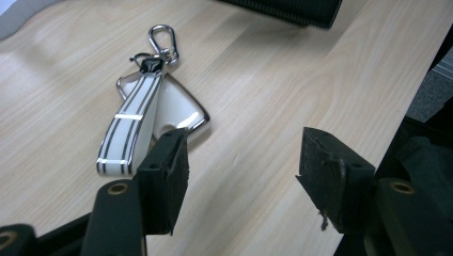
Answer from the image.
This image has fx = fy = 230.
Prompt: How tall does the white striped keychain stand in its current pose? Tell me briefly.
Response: It's 0.04 meters tall.

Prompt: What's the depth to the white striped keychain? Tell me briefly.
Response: Depth: 0.12 meters.

